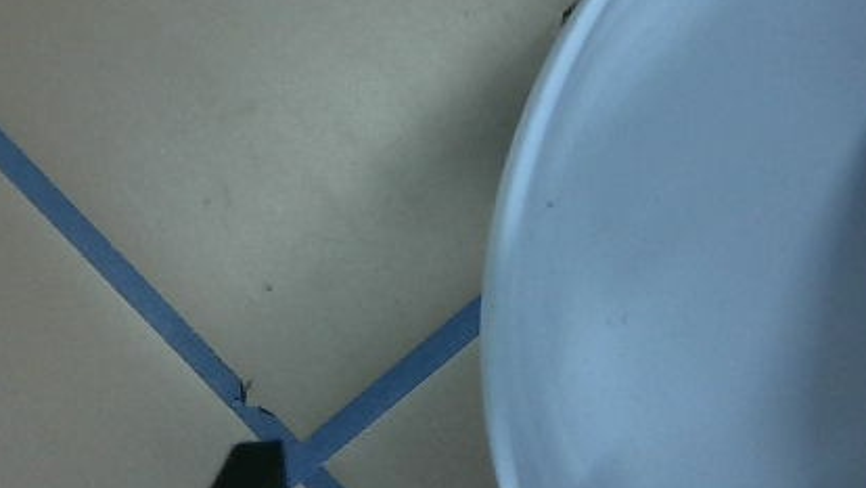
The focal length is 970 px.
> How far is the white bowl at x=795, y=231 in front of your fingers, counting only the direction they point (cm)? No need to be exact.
11
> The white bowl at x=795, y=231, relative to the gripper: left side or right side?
right
